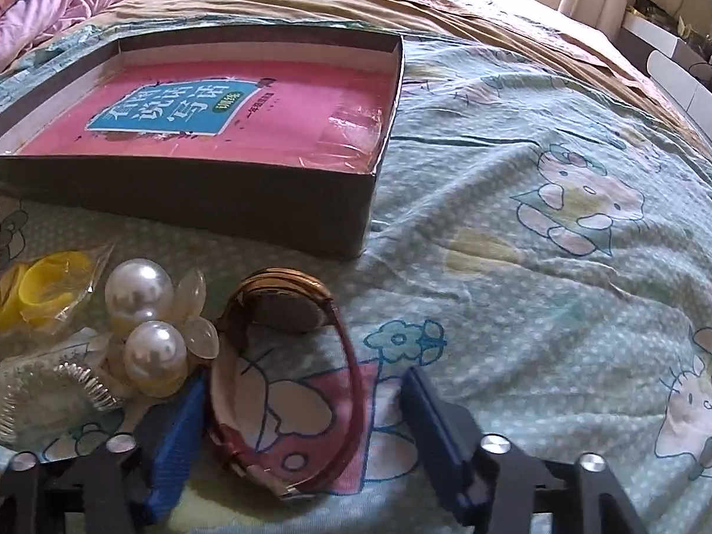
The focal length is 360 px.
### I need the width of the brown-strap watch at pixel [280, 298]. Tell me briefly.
The brown-strap watch at pixel [280, 298]: about 50 mm.

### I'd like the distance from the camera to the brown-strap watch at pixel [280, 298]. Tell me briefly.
It's about 121 mm away.

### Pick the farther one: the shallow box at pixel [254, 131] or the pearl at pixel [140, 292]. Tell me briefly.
That's the shallow box.

